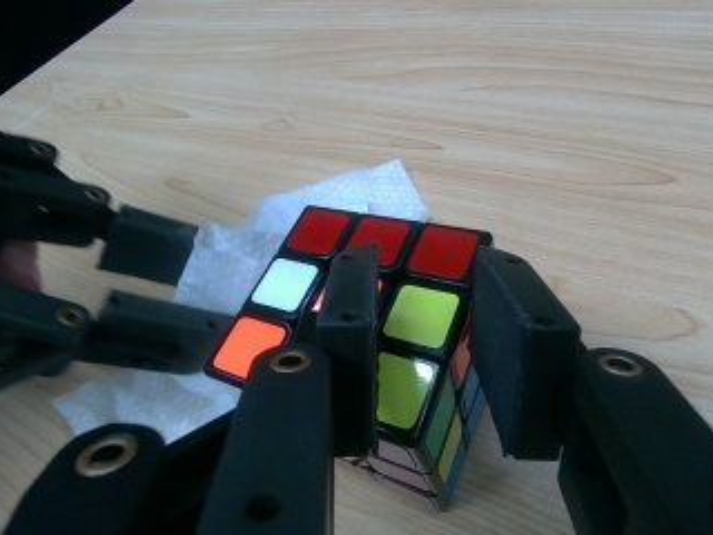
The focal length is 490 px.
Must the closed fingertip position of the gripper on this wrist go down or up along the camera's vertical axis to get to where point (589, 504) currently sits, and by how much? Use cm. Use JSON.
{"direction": "down", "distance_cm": 2.5}

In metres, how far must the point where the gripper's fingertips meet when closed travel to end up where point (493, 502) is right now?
0.066

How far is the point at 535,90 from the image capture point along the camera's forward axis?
9.29 inches

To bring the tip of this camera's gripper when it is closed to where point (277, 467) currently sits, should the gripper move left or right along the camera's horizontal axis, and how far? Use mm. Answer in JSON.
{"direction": "left", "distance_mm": 22}

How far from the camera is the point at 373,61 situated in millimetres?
296

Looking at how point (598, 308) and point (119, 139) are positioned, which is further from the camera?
point (119, 139)

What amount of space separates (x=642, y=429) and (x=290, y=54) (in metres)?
0.332

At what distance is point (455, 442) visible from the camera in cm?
9.8

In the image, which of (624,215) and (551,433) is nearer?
(551,433)

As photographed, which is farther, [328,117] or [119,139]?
[119,139]

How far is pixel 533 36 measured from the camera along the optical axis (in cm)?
26.6

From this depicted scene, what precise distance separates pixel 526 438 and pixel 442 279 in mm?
33

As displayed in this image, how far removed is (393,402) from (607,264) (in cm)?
11.8

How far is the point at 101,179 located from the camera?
296 millimetres

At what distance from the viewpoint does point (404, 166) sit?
0.227m

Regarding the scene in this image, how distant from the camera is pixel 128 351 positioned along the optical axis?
14.4 cm

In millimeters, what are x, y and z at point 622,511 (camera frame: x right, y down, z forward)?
(33, 31, 59)

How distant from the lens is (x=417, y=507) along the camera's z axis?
0.135 m

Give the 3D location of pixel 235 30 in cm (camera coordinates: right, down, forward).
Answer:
(-9.6, -18.8, 38.6)

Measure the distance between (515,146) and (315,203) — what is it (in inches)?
3.73

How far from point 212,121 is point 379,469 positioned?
0.856ft

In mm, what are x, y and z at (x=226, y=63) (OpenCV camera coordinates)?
(-93, -147, 351)

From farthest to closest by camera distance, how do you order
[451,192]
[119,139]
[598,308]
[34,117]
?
[34,117]
[119,139]
[451,192]
[598,308]

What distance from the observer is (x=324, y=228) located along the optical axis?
11.8 centimetres

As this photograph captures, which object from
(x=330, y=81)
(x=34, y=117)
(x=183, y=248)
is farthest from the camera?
(x=34, y=117)

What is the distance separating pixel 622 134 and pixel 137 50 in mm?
390

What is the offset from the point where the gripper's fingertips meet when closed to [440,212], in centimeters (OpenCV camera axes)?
(2.1, -2.9, 9.1)
